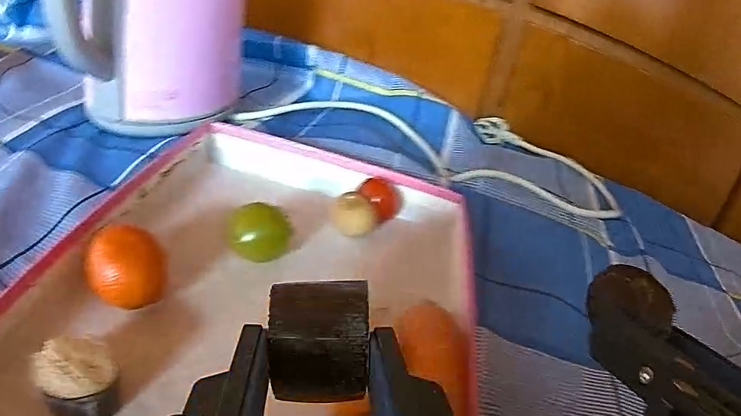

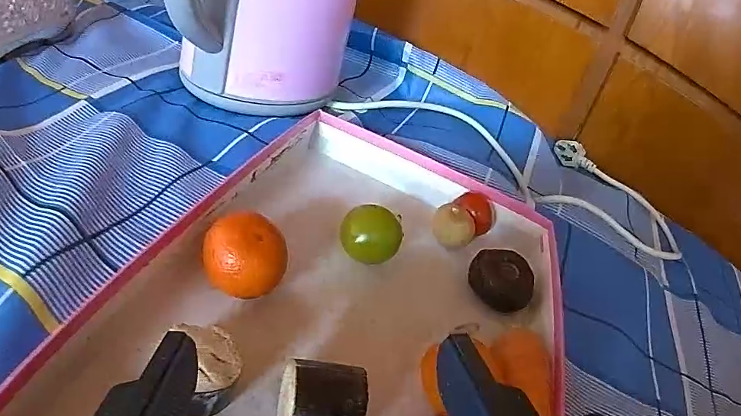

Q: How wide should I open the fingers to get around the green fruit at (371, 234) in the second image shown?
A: Just about 3 cm.
